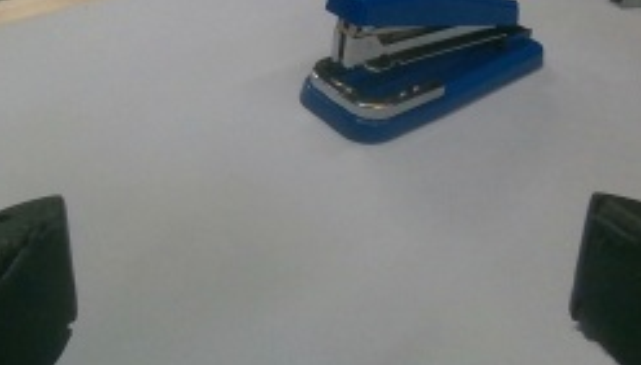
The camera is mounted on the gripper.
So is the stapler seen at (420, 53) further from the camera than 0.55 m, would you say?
No.

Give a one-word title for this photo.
Stapler

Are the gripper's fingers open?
Yes, they are wide apart.

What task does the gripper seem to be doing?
Possibly reaching for a stapler

